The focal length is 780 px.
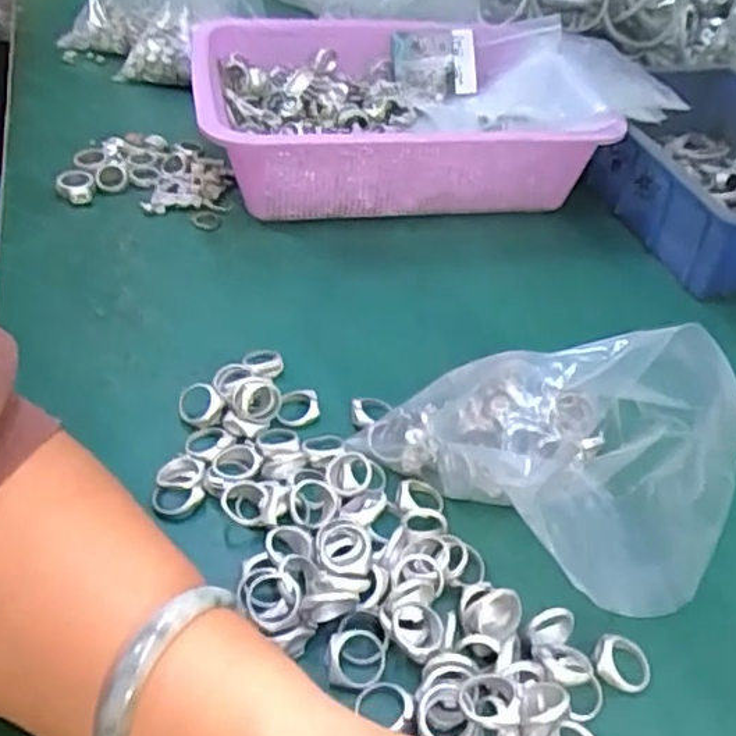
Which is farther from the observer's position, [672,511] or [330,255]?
[330,255]

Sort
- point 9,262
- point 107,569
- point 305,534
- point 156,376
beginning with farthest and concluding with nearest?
point 9,262 → point 156,376 → point 305,534 → point 107,569

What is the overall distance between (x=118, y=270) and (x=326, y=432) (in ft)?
0.634

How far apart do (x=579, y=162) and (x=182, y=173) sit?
297mm

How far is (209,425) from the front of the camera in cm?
40.7

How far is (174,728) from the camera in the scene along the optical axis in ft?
0.793

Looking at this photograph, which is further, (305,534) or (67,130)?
(67,130)

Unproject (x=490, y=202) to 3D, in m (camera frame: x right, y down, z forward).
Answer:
(0.092, -0.125, 0.577)

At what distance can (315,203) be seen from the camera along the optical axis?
54.5 centimetres

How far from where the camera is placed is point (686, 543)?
0.297 meters

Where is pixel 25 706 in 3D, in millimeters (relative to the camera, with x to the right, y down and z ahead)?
(-115, 114, 270)

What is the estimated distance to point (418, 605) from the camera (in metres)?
0.329

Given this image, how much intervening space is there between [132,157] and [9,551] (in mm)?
403

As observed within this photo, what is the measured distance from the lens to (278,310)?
49.3cm

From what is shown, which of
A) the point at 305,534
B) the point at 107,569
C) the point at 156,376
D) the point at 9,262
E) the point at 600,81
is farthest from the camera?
the point at 600,81

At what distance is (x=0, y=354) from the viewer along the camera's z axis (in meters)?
0.292

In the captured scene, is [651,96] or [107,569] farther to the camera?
[651,96]

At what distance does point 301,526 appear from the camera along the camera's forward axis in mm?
362

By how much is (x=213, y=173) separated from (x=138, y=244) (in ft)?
0.319

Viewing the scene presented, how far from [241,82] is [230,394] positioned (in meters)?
0.300

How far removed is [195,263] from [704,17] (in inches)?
26.57

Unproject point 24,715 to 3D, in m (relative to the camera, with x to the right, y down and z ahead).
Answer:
(-0.117, 0.118, 0.273)

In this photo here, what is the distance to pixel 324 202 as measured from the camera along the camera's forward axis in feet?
1.791
